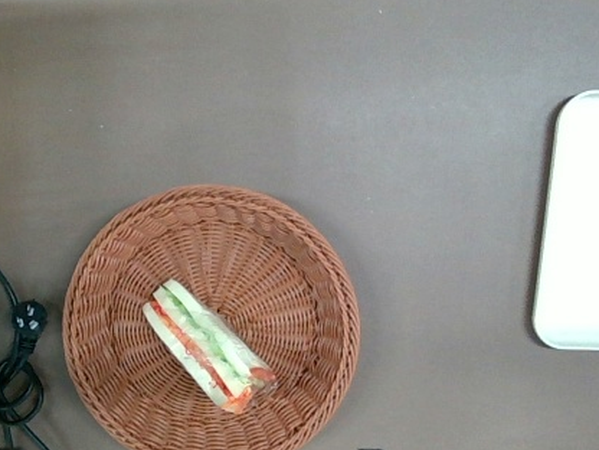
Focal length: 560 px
Which object is physically narrower, the sandwich or the round reddish-brown basket at x=120, y=385? Format: JSON
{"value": "sandwich"}
Camera stays still; the sandwich moves. Right or left to be horizontally centred? Format: JSON
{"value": "right"}
Assuming the camera doesn't move, which way should the round reddish-brown basket at x=120, y=385 be pushed sideways so it sits in the horizontal centre of the image? Format: JSON
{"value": "right"}
